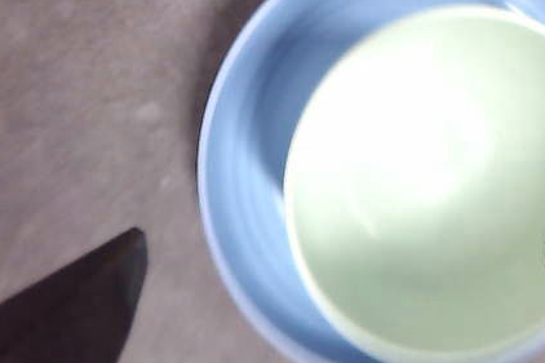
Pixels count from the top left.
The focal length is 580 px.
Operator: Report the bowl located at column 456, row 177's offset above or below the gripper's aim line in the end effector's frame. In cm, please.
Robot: The gripper's vertical error to the bowl located at column 456, row 177, expressed in its own frame, is 6.1 cm down.
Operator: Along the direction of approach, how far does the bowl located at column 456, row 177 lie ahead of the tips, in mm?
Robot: 143 mm along the approach axis.
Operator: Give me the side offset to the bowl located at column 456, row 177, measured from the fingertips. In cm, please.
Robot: Should be 5.0 cm to the right.
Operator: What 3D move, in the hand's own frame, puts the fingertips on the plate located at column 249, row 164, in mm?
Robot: It's 43 mm to the left, 41 mm down and 117 mm forward in the gripper's frame.
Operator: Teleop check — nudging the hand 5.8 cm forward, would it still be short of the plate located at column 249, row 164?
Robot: yes
